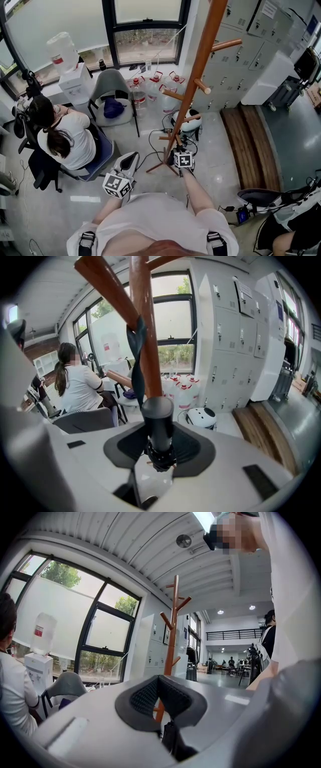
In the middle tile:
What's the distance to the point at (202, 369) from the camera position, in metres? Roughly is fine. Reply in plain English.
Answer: Looking through the camera, the point at (202, 369) is about 1.02 metres away.
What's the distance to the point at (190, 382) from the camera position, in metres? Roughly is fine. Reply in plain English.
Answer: Looking through the camera, the point at (190, 382) is about 1.05 metres away.
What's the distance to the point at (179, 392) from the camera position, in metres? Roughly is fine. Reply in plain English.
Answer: Looking through the camera, the point at (179, 392) is about 1.03 metres away.
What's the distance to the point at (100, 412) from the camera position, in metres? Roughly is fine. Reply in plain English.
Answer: Looking through the camera, the point at (100, 412) is about 0.43 metres away.
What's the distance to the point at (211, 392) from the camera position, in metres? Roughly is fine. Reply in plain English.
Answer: Looking through the camera, the point at (211, 392) is about 0.91 metres away.
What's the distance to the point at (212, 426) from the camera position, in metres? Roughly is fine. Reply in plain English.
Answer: Looking through the camera, the point at (212, 426) is about 0.84 metres away.
